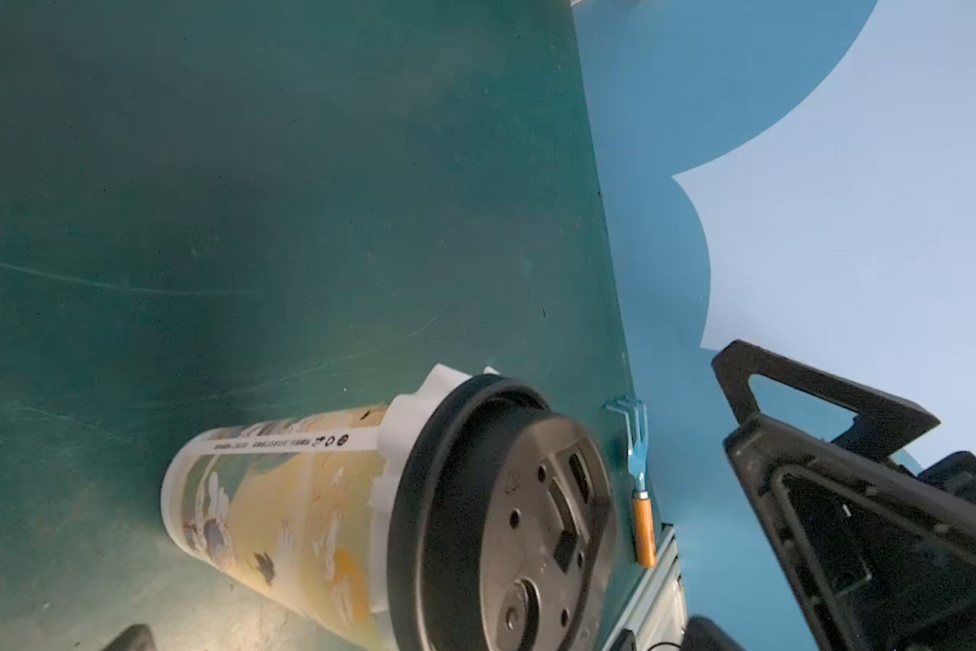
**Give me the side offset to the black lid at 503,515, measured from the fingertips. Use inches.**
right 0.8 inches

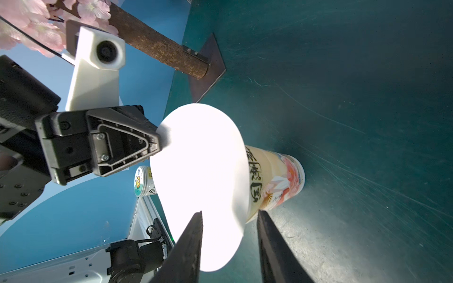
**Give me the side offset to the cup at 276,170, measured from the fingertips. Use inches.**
right 1.9 inches

